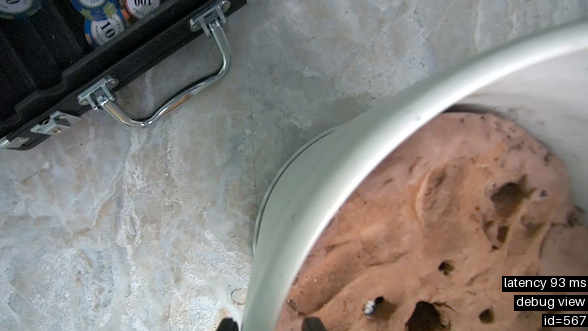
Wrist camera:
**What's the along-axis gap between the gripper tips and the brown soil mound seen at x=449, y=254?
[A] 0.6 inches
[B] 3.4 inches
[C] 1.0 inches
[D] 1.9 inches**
C

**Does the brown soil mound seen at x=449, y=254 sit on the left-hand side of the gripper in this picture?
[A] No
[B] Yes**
A

